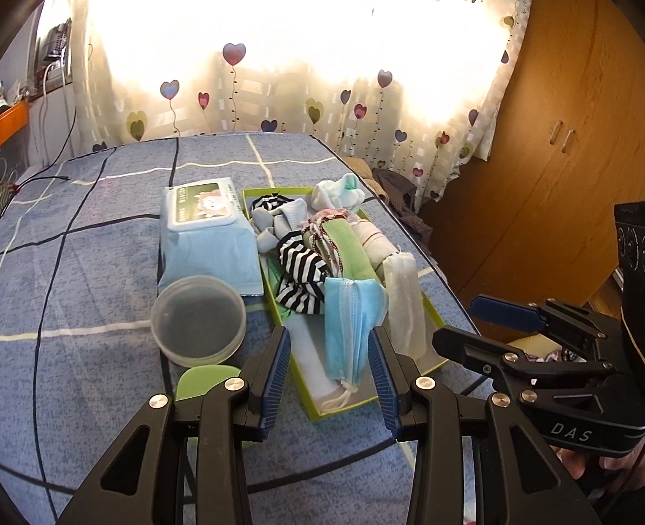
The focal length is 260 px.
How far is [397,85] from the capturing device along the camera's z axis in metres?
0.69

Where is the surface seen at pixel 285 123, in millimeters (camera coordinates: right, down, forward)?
(-103, -384, 642)

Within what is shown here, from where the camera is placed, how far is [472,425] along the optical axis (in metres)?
0.06

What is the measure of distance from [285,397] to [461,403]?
0.15 meters

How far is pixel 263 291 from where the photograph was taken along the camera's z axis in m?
0.22

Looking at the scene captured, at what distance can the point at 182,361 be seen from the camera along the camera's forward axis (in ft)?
0.45

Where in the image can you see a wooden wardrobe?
[561, 153]

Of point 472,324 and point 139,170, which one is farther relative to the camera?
point 139,170

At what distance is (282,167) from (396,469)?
0.47 meters

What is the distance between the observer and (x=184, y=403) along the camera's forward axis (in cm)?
6.9

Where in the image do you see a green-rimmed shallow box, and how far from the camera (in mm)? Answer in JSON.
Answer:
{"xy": [434, 314], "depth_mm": 246}

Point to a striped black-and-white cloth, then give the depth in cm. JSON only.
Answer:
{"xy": [299, 276], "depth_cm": 22.3}

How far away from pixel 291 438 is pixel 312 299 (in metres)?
0.12

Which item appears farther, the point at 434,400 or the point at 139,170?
the point at 139,170

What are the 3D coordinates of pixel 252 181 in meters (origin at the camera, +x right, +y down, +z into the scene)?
(-0.112, -0.129, 0.391)

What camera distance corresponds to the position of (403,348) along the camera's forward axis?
0.21 metres

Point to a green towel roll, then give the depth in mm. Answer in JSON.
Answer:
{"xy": [354, 250], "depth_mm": 254}

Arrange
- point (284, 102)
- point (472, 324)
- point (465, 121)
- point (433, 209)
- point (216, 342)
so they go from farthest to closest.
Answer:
1. point (433, 209)
2. point (465, 121)
3. point (284, 102)
4. point (472, 324)
5. point (216, 342)

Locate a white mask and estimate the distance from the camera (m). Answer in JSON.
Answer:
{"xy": [407, 297], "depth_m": 0.225}

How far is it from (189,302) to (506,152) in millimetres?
1031

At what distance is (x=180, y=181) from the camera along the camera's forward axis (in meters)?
0.36

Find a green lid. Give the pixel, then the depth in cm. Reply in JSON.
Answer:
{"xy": [206, 377], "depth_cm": 13.2}

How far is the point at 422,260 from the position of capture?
0.34 metres
